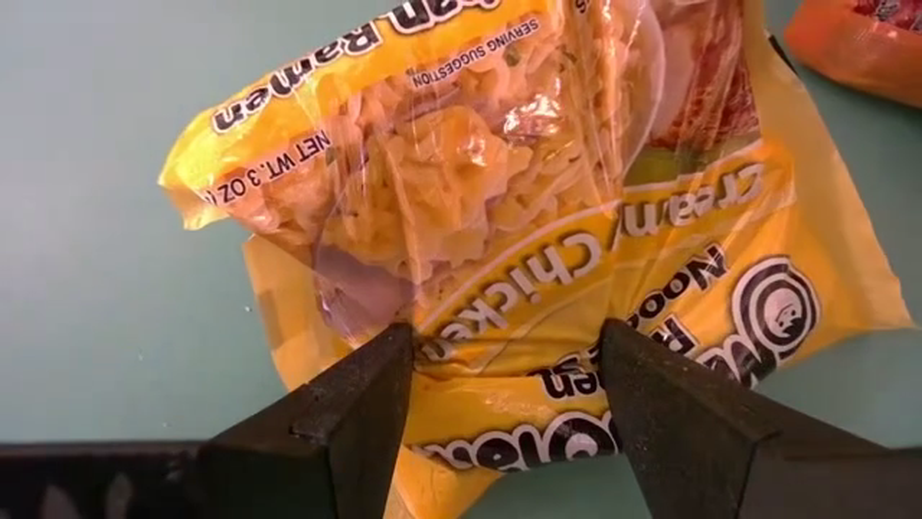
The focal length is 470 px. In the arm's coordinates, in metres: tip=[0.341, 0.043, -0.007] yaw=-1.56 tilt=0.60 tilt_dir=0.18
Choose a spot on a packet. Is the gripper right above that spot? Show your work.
Packet: at (853, 38)
Spot straight below the gripper: (508, 346)
Offset right in the image ≈ 0.086 m
Offset up in the image ≈ 0.073 m
Image right, in the arm's axes = (cos(yaw), sin(yaw)) = (cos(-1.56), sin(-1.56)) = (0.011, -1.000)
Image up, in the arm's axes = (-sin(yaw), cos(yaw)) = (1.000, 0.011)
Move = offset right × image right + offset up × image up = 0.086 × (0.011, -1.000) + 0.073 × (1.000, 0.011) = (0.074, -0.085) m
New position = tip + move = (0.341, 0.043) + (0.074, -0.085) = (0.415, -0.042) m
Length of the move = √(0.074² + (-0.085)²) = 0.113 m
Lined up (within 0.02 m)? 0.113 ≥ 0.02, so no
